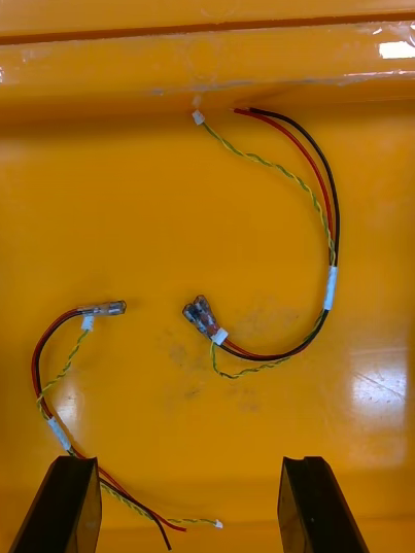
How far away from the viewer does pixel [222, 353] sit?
About 9.1 in
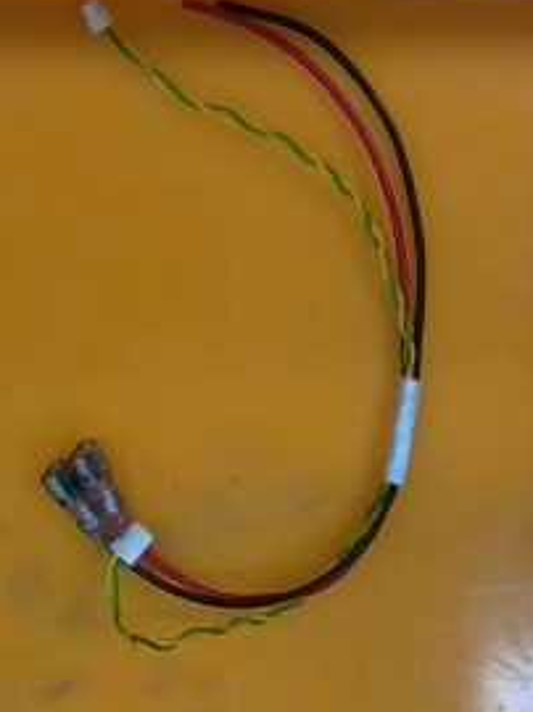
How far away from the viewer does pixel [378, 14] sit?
About 8.2 in
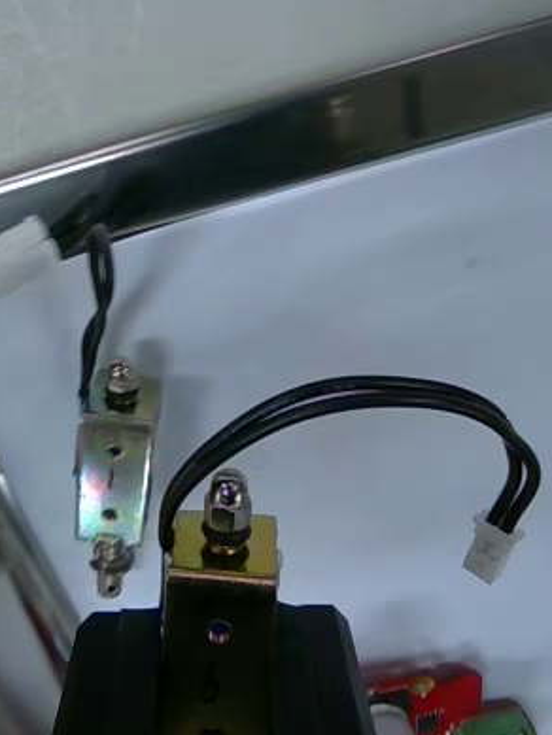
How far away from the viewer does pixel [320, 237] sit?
About 5.3 in
